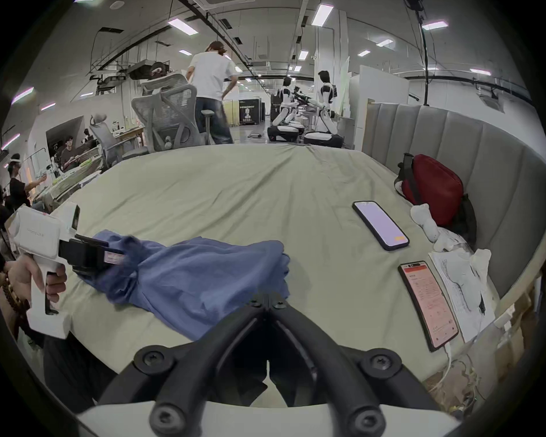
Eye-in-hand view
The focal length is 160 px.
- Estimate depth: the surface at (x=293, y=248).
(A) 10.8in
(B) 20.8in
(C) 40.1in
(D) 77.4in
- A
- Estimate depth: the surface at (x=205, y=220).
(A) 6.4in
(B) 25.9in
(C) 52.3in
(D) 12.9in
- D
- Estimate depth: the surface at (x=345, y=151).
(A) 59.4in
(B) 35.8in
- B
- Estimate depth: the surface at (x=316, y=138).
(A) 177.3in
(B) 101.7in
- B
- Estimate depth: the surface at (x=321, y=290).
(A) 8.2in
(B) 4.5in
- A
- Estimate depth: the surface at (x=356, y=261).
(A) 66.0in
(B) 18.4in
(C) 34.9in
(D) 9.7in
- D
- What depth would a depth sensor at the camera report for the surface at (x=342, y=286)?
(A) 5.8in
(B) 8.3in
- B
